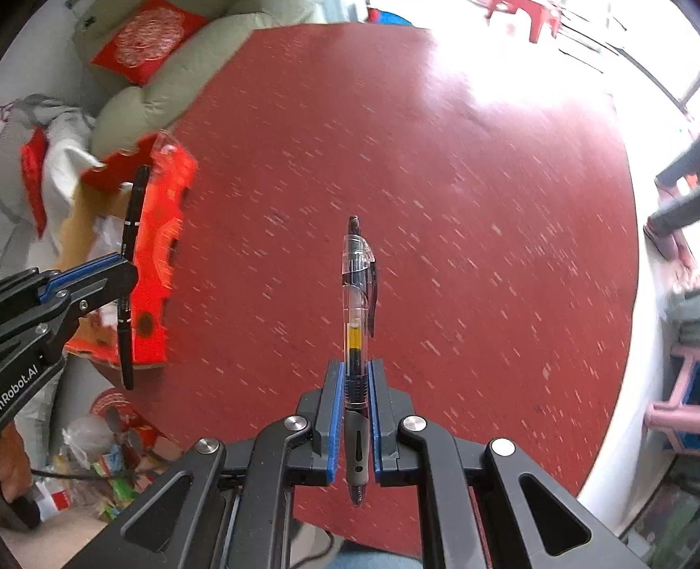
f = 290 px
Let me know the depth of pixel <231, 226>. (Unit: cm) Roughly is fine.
That's 32 centimetres.
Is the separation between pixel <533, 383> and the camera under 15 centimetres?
No
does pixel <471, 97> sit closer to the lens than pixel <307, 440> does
No
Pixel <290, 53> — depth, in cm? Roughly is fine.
I'd say 38 centimetres.
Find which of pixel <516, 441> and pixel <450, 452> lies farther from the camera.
Pixel <516, 441>.
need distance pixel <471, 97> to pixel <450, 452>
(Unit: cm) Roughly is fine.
Straight line: 41 centimetres.
